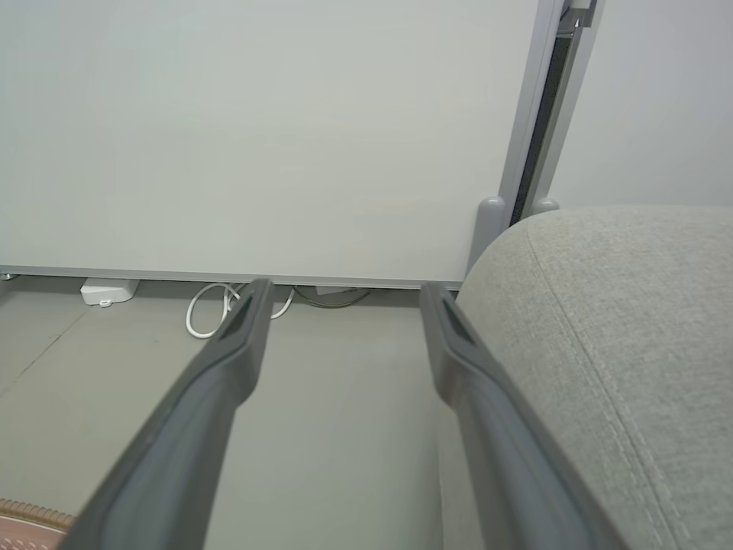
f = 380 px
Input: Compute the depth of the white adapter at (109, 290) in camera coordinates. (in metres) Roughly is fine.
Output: 0.72 metres
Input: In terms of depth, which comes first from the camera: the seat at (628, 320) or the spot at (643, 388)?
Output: the spot at (643, 388)
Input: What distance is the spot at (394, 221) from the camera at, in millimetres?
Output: 612 millimetres
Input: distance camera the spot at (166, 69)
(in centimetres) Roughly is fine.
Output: 49 centimetres
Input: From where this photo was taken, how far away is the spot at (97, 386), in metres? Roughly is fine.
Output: 0.56 metres
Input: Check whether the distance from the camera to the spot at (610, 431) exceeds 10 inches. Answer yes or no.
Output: no
